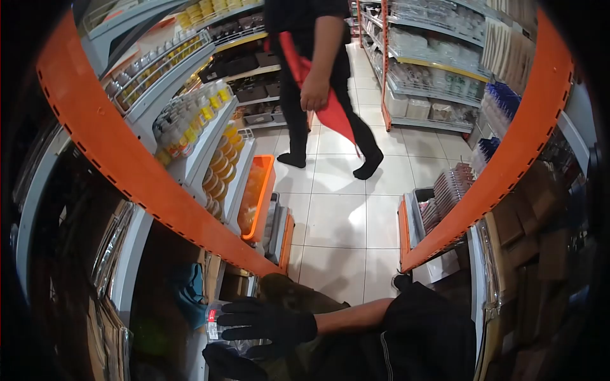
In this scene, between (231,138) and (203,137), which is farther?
(231,138)

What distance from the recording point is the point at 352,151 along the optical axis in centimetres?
161.1

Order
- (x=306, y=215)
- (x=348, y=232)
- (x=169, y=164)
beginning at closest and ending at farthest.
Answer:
1. (x=169, y=164)
2. (x=348, y=232)
3. (x=306, y=215)

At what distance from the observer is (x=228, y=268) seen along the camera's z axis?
2.329ft

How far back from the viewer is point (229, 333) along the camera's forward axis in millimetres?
242

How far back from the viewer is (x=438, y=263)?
0.678 metres

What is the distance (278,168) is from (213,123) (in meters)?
1.152

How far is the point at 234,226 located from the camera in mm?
613

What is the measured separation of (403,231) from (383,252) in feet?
0.583

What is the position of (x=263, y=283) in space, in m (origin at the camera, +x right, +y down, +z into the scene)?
(-0.149, 0.327, 0.642)

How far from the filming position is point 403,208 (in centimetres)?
109.9

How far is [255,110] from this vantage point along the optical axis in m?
1.805

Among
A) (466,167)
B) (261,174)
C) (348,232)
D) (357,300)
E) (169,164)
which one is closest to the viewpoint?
(169,164)

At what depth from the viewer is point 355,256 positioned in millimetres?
1145

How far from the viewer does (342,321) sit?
327mm

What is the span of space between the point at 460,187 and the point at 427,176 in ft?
2.900

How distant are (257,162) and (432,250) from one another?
33.94 inches

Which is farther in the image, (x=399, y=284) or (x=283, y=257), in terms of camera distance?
(x=283, y=257)

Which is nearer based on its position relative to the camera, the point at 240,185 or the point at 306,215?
the point at 240,185

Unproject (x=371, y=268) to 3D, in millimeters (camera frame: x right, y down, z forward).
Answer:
(397, 457, 1065)

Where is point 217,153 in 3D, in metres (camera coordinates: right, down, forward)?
(-0.279, -0.125, 0.570)

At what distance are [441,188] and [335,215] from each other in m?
0.791

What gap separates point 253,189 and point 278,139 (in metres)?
1.183
